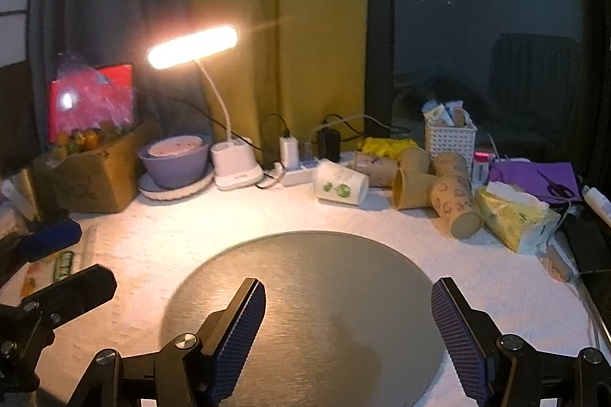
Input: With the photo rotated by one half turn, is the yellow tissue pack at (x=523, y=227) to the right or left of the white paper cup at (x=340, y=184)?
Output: left
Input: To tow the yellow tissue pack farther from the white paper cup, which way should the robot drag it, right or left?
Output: right
